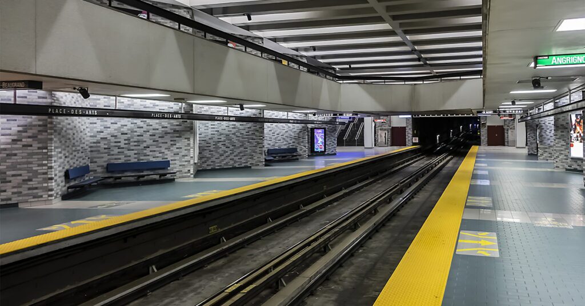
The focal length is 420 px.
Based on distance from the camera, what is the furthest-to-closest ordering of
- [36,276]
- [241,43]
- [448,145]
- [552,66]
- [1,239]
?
[448,145], [241,43], [552,66], [1,239], [36,276]

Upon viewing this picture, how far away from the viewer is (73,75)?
6953 millimetres

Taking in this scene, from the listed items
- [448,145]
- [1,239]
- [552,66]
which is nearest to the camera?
[1,239]

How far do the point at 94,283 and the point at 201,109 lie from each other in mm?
11836

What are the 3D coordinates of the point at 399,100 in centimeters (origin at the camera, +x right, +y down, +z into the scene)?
(502, -245, 1956)

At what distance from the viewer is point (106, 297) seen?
17.3 ft

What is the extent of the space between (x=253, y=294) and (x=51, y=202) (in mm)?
7456

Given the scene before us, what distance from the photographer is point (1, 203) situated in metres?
9.85

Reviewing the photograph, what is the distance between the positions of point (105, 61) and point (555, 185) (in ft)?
42.9

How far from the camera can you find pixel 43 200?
33.8 feet

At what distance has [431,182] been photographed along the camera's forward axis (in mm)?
17078

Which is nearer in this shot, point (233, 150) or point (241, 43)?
point (241, 43)

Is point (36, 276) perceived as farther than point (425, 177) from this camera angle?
No

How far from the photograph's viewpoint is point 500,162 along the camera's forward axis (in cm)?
2245

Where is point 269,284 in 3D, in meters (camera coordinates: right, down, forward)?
(-0.32, 1.80, 5.74)

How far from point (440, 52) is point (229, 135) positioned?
981 centimetres

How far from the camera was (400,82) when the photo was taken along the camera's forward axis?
20.3 meters

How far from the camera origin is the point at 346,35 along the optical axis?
14938 millimetres

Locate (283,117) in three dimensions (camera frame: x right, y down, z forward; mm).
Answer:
(-530, -1976, 23453)

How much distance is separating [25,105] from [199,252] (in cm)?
446

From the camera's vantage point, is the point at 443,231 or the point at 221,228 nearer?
the point at 443,231

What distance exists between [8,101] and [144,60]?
3823 millimetres

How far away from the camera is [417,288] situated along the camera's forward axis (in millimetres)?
4277
